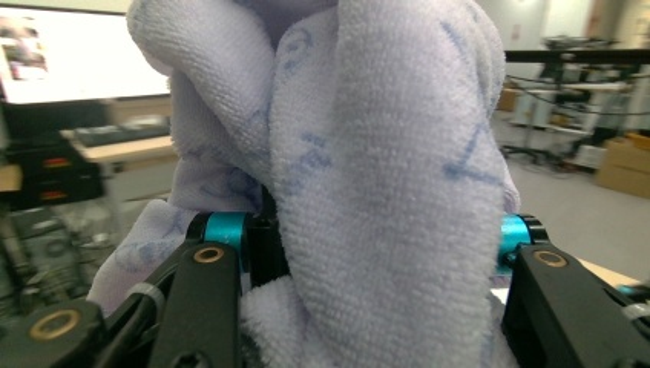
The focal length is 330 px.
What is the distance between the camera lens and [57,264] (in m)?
1.32

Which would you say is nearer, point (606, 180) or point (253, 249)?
point (253, 249)

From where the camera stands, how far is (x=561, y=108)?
141.53 inches

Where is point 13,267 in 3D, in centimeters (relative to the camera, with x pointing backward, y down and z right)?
(-121.8, 30.8, -115.0)

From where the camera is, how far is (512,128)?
4104mm

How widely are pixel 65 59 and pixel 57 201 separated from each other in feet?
4.34

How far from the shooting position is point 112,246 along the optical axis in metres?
1.75

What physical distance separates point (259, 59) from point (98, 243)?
2073 mm

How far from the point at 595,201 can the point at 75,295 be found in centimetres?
323.5

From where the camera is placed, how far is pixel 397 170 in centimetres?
6.0

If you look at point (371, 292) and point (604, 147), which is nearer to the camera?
point (371, 292)

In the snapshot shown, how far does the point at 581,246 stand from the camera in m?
1.89

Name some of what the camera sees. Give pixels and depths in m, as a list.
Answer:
- towel (368, 177): 0.063 m

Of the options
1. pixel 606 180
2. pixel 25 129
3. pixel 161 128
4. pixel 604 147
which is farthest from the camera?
pixel 604 147

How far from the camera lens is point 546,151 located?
3333 mm

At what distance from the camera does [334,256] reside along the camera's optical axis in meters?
0.06

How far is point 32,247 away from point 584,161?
390.3cm

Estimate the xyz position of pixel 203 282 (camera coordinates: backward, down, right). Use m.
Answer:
(-0.066, 0.020, -0.024)
